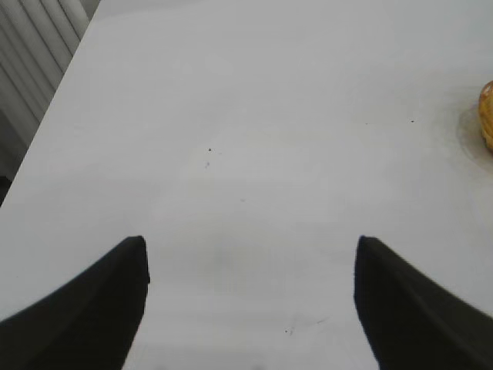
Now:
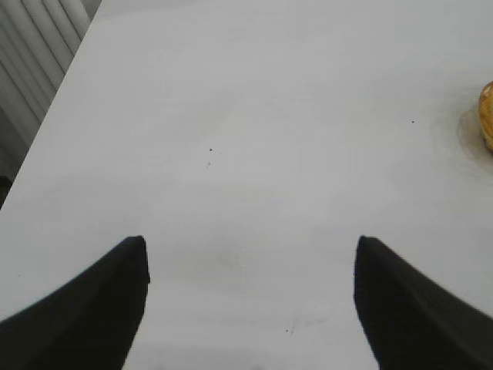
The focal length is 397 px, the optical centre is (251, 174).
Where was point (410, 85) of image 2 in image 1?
[409, 84]
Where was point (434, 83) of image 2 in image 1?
[433, 83]
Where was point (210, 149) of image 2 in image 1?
[209, 149]
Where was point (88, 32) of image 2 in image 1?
[87, 32]
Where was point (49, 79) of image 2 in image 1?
[48, 80]
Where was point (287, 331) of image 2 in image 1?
[287, 331]
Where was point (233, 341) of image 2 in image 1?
[232, 341]
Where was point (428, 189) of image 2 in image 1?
[428, 188]
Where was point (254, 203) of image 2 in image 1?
[254, 203]
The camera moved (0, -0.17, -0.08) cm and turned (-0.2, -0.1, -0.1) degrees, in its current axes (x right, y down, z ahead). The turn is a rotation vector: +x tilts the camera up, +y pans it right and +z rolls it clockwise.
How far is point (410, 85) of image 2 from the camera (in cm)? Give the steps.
Same point in image 1: (409, 84)
Lens distortion: small
Corrected for the turn = (409, 84) rotated by (0.2, 0.1, 0.1) degrees = (410, 83)
Disparity in y = 83 - 85 = -2 px, too small to triangulate
Depth ≈ 50.8 cm
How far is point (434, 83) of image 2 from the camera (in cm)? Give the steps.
Same point in image 1: (433, 83)
Lens distortion: small
Corrected for the turn = (433, 83) rotated by (0.2, 0.1, 0.1) degrees = (434, 82)
Disparity in y = 82 - 83 = -1 px, too small to triangulate
Depth ≈ 50.8 cm
